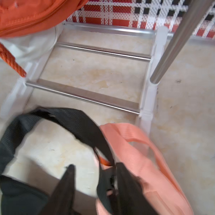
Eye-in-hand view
Operator: Left or right of the gripper: the orange bag at column 18, row 16? Format: JSON
Robot: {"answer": "left"}
Operator: Moving forward 4 in along where it's aimed, does the hand stay short of the orange bag at column 18, row 16? Format: JSON
Robot: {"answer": true}
Operator: Give the vertical distance between the gripper's pointing direction and the orange bag at column 18, row 16 in the hand-mounted camera view. In inches, please. Format: JSON Positive means up.
Robot: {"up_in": 4.7}
